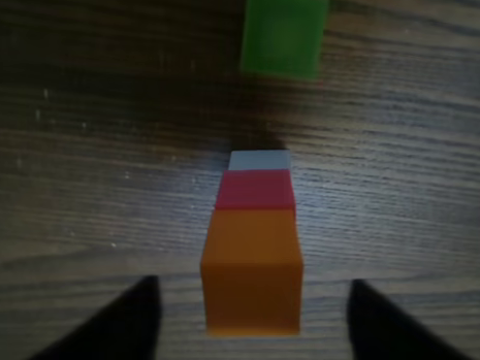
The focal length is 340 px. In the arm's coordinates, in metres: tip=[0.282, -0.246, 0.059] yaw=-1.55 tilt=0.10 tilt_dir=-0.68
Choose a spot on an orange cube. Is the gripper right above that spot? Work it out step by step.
Orange cube: at (251, 257)
Spot straight below the gripper: (250, 298)
Gap right in the picture ≈ 0.000 m
Gap up in the picture ≈ 0.018 m
Picture right, in the arm's axes = (cos(yaw), sin(yaw)) = (cos(-1.55), sin(-1.55)) = (0.021, -1.000)
Picture up, in the arm's axes = (-sin(yaw), cos(yaw)) = (1.000, 0.021)
Move = gap right × picture right + gap up × picture up = 0.000 × (0.021, -1.000) + 0.018 × (1.000, 0.021) = (0.018, 0.000) m
New position = tip + move = (0.282, -0.246) + (0.018, 0.000) = (0.300, -0.246) m
Distance to move = √(0.018² + 0.000²) = 0.018 m
Lined up (within 0.02 m)? 0.018 < 0.02, so yes
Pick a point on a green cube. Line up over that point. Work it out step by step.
Green cube: at (285, 13)
Spot straight below the gripper: (250, 298)
Gap right in the picture ≈ 0.013 m
Gap up in the picture ≈ 0.077 m
Picture right, in the arm's axes = (cos(yaw), sin(yaw)) = (cos(-1.55), sin(-1.55)) = (0.021, -1.000)
Picture up, in the arm's axes = (-sin(yaw), cos(yaw)) = (1.000, 0.021)
Move = gap right × picture right + gap up × picture up = 0.013 × (0.021, -1.000) + 0.077 × (1.000, 0.021) = (0.077, -0.011) m
New position = tip + move = (0.282, -0.246) + (0.077, -0.011) = (0.359, -0.257) m
Distance to move = √(0.077² + (-0.011)²) = 0.078 m
Already lined up (within 0.02 m)? 0.078 ≥ 0.02, so no
